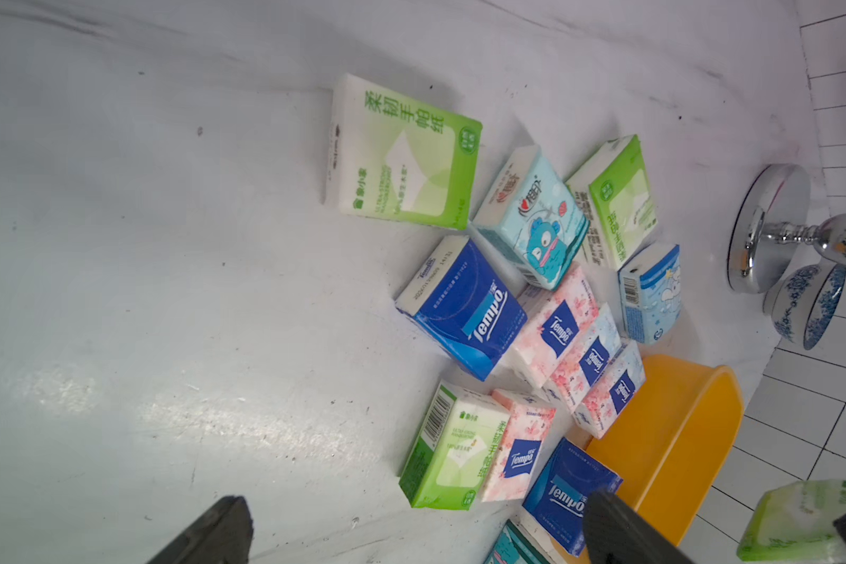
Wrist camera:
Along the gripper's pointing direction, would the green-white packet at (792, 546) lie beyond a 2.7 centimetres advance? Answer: yes
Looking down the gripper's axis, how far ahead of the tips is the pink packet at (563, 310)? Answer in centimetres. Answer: 15.4
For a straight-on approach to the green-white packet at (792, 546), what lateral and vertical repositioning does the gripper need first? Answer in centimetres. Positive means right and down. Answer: [22.4, 12.0]
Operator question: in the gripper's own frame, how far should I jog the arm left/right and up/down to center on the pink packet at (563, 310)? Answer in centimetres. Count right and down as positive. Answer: [11.1, 2.5]
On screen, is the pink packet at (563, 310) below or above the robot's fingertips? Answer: above
